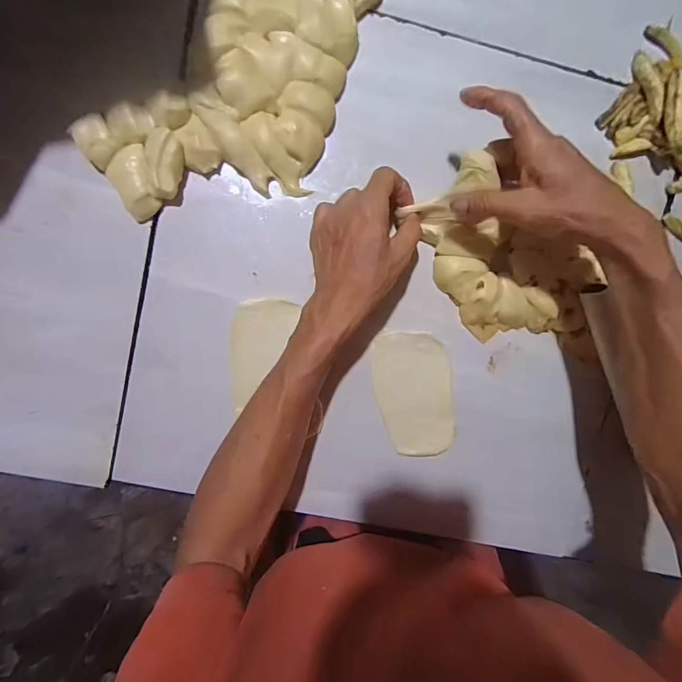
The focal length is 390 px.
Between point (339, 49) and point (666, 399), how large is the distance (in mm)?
389

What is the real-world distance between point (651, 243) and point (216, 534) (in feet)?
1.221

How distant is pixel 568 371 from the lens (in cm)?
41.7

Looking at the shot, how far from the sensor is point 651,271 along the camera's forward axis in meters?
0.270

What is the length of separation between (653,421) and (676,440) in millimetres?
18

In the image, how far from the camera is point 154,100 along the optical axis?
13.74 inches

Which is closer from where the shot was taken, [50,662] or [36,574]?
[50,662]

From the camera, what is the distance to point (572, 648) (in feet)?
0.907

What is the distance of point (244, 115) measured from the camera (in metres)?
0.353

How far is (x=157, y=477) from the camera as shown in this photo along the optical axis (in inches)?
16.73

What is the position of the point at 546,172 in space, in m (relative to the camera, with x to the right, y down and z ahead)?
(0.148, -0.121, 0.284)

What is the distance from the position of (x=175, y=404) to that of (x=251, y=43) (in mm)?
358

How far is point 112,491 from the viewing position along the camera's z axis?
852mm

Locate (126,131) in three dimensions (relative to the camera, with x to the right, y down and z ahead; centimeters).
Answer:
(-19.1, -18.7, 35.0)

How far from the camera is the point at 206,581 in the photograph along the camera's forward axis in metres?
0.276

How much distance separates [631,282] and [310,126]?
0.954 ft

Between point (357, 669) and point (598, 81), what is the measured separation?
547mm

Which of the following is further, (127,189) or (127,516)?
(127,516)

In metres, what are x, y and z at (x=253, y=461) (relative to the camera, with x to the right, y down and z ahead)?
(-0.068, 0.094, 0.305)

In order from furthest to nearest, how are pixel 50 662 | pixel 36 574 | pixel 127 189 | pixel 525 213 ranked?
pixel 36 574
pixel 50 662
pixel 127 189
pixel 525 213

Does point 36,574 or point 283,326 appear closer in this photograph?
point 283,326

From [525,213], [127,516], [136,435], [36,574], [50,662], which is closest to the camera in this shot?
[525,213]

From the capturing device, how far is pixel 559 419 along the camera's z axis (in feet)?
1.390
